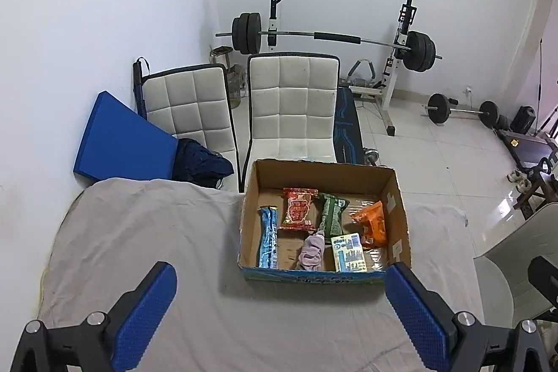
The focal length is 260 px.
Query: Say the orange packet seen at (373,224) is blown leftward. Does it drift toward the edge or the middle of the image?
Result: the middle
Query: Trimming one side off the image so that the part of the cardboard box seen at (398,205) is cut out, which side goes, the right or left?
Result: right
